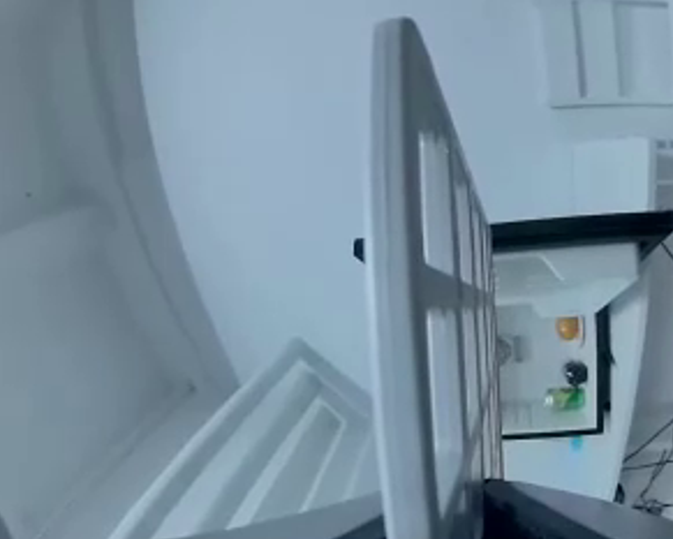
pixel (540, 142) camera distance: 933 mm
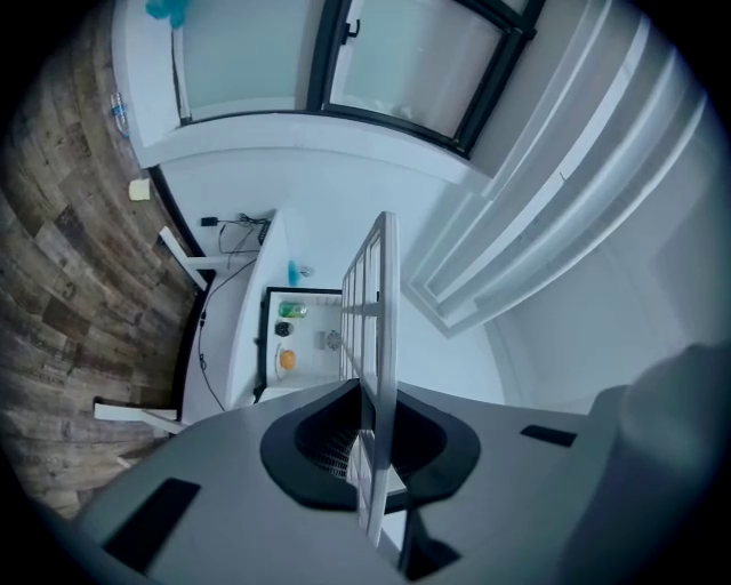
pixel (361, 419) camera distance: 97 mm
